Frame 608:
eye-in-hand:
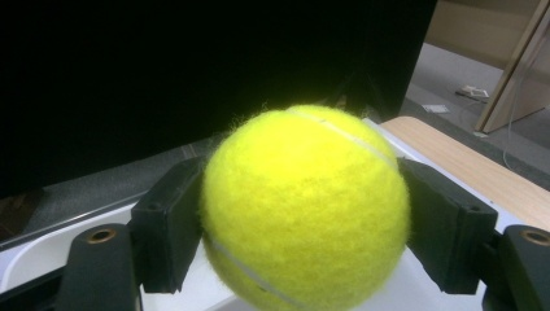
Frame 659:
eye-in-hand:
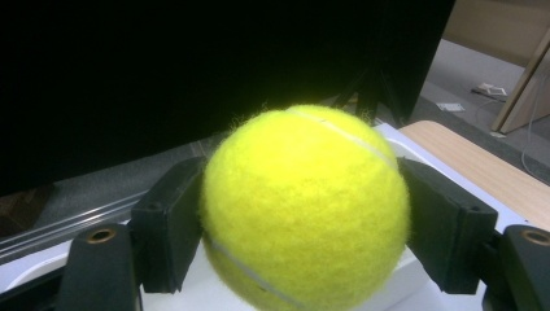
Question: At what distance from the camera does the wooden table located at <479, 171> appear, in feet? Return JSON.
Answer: {"value_ft": 1.2}

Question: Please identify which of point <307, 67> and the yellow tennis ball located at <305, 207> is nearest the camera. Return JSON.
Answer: {"value": "yellow tennis ball located at <305, 207>"}

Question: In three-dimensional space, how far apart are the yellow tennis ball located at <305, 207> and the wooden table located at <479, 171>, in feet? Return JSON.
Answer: {"value_ft": 1.3}

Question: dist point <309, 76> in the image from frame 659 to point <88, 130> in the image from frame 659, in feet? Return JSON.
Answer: {"value_ft": 2.9}

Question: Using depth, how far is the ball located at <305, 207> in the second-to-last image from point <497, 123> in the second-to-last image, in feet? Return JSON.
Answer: {"value_ft": 6.1}

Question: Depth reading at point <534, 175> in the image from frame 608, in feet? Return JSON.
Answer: {"value_ft": 4.2}

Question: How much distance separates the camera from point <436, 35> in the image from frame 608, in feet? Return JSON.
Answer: {"value_ft": 5.2}

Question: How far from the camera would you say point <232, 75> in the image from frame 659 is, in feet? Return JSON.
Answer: {"value_ft": 3.5}

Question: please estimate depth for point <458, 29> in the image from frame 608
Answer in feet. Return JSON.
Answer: {"value_ft": 4.8}

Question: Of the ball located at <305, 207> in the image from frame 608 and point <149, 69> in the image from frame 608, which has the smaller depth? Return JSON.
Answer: {"value": "ball located at <305, 207> in the image from frame 608"}

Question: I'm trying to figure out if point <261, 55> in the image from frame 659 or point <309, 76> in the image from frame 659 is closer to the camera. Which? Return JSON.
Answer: {"value": "point <261, 55> in the image from frame 659"}

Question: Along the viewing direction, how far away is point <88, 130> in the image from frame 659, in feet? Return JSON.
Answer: {"value_ft": 3.1}

